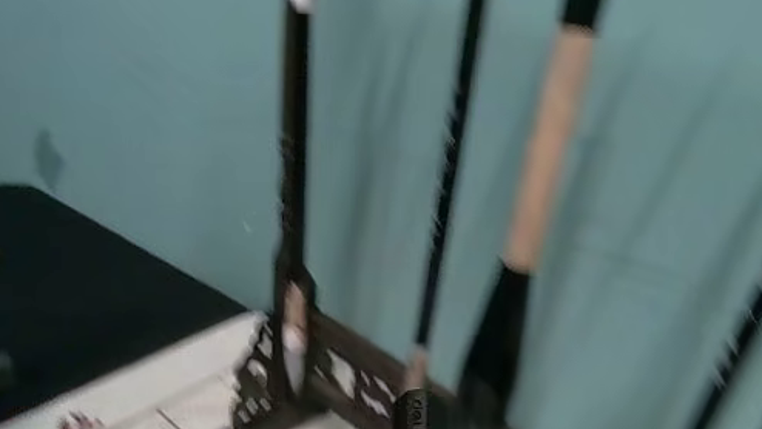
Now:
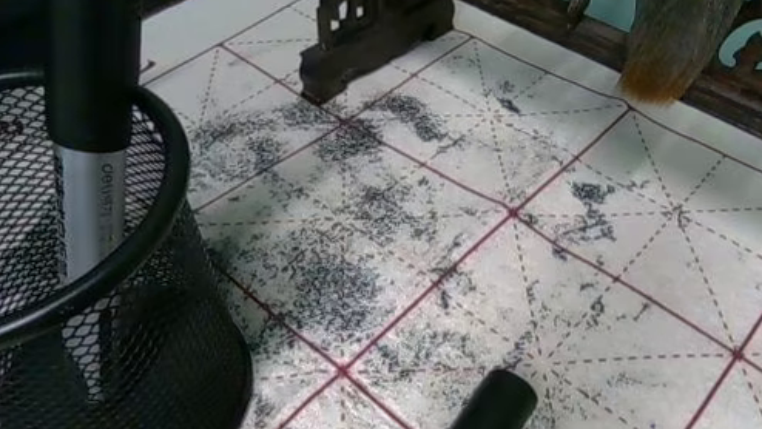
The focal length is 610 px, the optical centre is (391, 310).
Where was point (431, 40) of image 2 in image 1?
[323, 415]
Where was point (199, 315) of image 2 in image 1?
out of view
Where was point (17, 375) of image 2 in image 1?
out of view
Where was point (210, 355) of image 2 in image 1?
out of view
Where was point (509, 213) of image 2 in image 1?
out of view
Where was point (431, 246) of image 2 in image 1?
out of view
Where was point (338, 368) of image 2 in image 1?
out of view
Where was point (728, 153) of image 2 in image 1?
out of view
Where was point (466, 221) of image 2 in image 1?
out of view
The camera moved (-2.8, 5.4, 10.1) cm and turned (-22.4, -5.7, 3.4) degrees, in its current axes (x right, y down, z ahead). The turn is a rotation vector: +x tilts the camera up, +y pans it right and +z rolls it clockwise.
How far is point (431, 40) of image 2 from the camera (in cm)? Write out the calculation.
In image 1: (323, 415)
Lens distortion: small
Without the rotation = (323, 415) rotated by (22.4, 5.7, -3.4) degrees = (384, 175)
Shift in y = 175 − 40 = 135 px
Pixels from centre = 175 − 310 = -135 px
Depth = (focal length × move down − pixels from centre × move ahead) / shift = (610 × 5.4 − (-135) × 10.1) / 135 = (3294 − (-1363.5)) / 135 = 4657.5 / 135 = 34.5 cm
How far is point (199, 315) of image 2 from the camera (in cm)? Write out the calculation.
In image 1: out of view, so can't triangulate
Depth by eye ≈ 16.3 cm
